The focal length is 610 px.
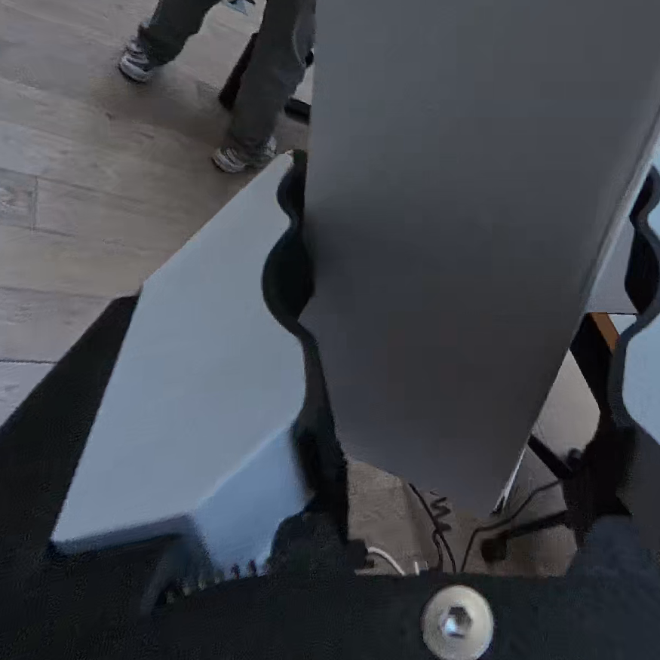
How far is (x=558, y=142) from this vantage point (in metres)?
0.08

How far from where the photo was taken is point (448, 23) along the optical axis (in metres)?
0.08

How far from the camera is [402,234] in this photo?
10.6 centimetres

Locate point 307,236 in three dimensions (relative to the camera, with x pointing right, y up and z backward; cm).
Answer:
(-0.3, 1.8, -11.7)

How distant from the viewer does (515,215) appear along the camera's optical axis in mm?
94

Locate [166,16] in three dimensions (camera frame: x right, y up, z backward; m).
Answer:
(-0.466, 0.929, -1.793)

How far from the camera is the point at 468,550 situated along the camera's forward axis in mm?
1741

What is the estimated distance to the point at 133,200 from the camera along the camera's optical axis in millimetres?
1751

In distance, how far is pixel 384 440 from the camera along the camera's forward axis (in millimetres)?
149

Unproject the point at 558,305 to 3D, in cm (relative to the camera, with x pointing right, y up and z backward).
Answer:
(4.1, 0.4, -10.2)

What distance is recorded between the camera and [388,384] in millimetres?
135

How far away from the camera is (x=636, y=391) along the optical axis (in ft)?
0.23

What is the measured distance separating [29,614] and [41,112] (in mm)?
1917
